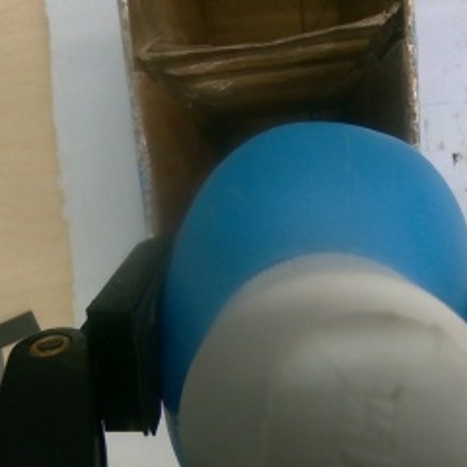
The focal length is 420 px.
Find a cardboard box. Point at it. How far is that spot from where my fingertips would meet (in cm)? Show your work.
Where the fingertips would meet: at (291, 261), depth ~ 11.4 cm
Cardboard box: at (248, 65), depth ~ 18.6 cm
Forward = object depth - fingertip depth = 18.6 - 11.4 = 7.2 cm
Right of the fingertips ~ -1.3 cm
Down from the fingertips ~ -8.2 cm
Total distance = sqrt(forward**2 + right**2 + down**2) = sqrt(7.2**2 + (-1.3)**2 + (-8.2)**2) = 11.0 cm
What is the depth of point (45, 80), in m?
0.34
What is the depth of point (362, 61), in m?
0.19
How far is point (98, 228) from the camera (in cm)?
34.2
